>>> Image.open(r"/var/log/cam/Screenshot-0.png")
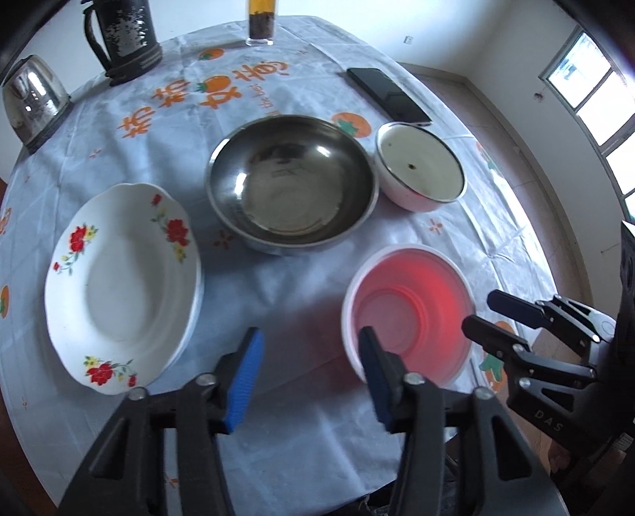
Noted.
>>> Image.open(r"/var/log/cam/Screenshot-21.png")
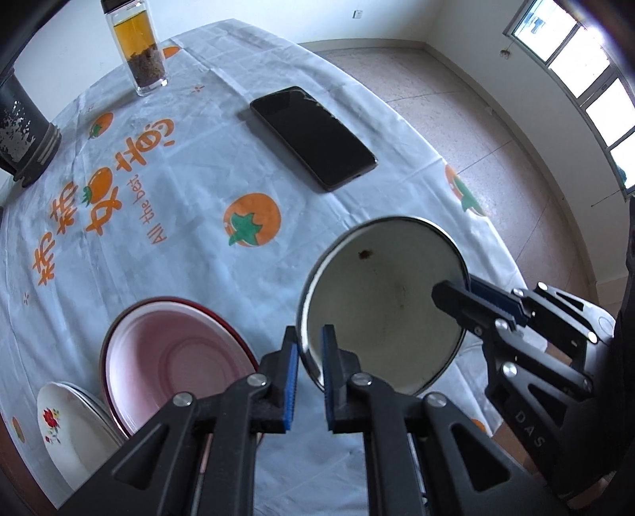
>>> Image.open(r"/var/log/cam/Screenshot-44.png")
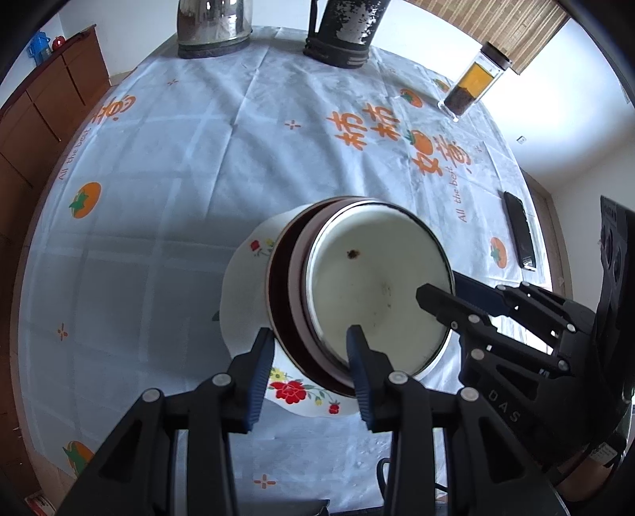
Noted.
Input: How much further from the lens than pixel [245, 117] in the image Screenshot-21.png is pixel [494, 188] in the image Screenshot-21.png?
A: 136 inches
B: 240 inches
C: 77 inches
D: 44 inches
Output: D: 44 inches
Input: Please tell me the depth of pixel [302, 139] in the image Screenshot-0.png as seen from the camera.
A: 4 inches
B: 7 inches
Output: B: 7 inches
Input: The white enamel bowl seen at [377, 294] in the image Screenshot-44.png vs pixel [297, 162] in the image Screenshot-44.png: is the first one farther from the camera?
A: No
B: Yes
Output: A: No
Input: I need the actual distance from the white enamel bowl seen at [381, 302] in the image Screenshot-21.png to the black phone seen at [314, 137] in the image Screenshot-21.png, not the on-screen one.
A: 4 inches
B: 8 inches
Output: B: 8 inches
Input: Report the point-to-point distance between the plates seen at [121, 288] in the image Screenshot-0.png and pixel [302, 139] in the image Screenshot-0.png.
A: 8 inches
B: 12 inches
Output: A: 8 inches
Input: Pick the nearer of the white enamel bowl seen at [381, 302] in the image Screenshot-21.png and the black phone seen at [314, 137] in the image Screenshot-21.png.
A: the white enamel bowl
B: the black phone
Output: A: the white enamel bowl
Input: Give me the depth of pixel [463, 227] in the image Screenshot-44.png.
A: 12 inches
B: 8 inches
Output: A: 12 inches
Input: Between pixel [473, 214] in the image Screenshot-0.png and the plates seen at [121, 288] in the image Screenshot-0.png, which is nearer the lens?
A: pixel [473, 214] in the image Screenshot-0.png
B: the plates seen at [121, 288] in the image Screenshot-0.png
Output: B: the plates seen at [121, 288] in the image Screenshot-0.png
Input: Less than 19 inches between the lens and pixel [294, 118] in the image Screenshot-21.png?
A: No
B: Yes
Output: B: Yes
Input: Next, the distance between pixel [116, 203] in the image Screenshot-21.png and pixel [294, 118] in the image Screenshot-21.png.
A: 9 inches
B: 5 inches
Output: A: 9 inches
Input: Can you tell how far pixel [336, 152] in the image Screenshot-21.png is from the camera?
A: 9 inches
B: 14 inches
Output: A: 9 inches
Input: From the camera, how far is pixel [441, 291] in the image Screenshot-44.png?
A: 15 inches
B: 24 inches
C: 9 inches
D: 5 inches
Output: D: 5 inches
